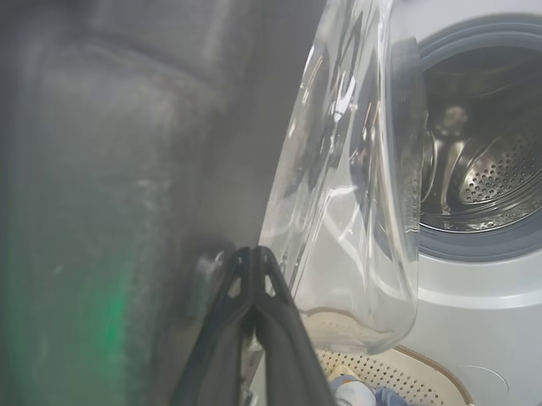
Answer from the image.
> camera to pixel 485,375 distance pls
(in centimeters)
53.3
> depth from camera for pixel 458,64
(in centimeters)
39.9
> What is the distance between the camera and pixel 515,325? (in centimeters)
47.9
